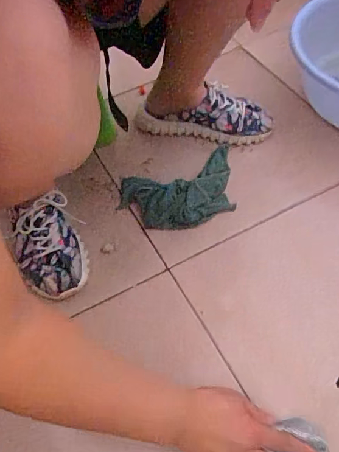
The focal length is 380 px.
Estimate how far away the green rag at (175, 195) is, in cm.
61.3
